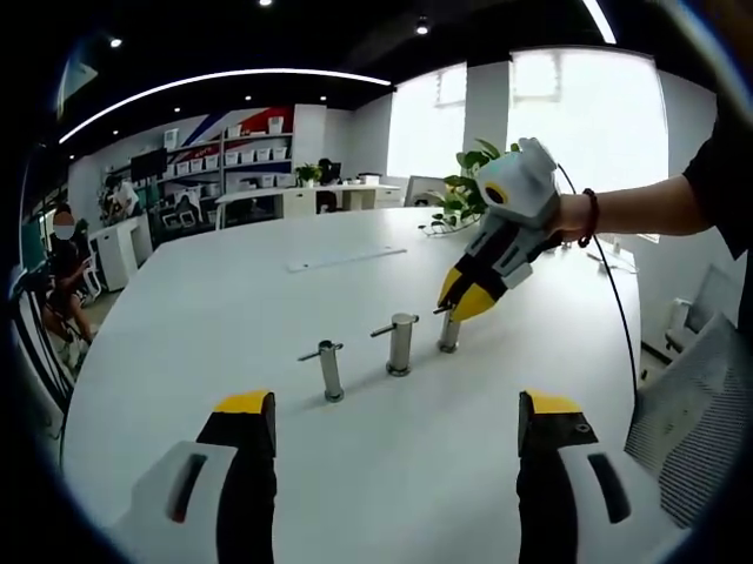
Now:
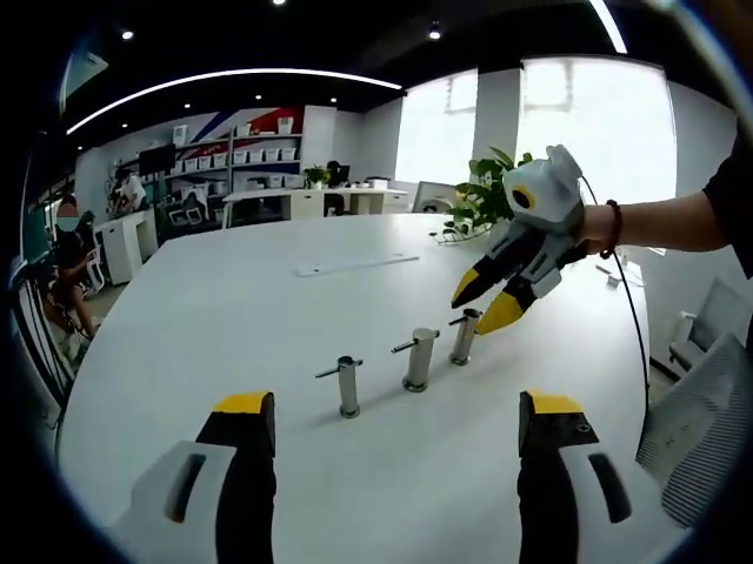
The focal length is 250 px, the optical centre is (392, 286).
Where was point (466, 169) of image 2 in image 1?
[454, 162]
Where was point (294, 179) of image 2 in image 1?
[286, 178]
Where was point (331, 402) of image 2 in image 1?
[315, 387]
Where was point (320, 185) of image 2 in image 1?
[312, 183]
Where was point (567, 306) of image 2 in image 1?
[556, 294]
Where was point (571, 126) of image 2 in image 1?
[561, 117]
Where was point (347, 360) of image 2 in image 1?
[327, 343]
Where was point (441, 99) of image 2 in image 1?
[431, 93]
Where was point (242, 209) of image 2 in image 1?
[235, 210]
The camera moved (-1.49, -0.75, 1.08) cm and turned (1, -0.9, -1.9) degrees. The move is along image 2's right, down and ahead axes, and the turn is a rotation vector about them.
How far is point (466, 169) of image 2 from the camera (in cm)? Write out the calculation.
Same point in image 1: (454, 162)
Lens distortion: too large to triangulate
Estimated depth ≈ 298.7 cm
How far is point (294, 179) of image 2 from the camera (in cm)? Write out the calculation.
Same point in image 1: (286, 178)
Lens distortion: too large to triangulate
Estimated depth ≈ 455.2 cm
